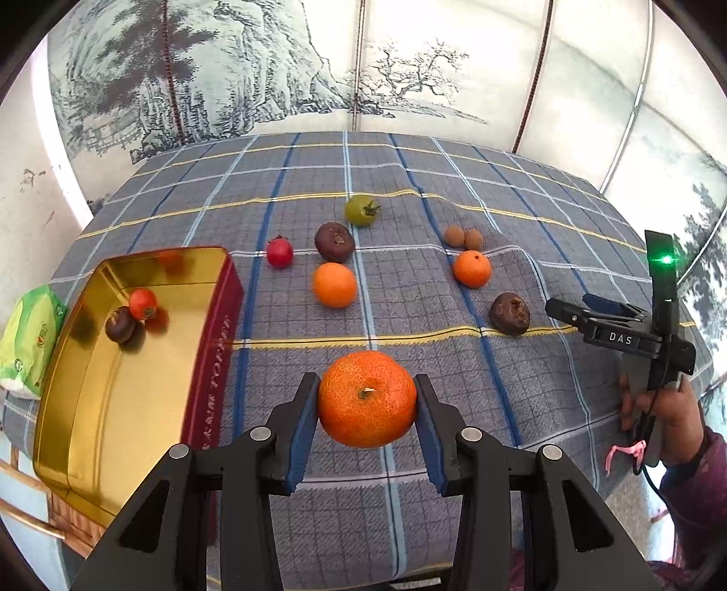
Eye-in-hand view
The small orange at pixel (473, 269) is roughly 3.8 cm across.
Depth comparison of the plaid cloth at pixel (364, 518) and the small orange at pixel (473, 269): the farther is the small orange.
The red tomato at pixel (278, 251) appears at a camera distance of 25.3 cm.
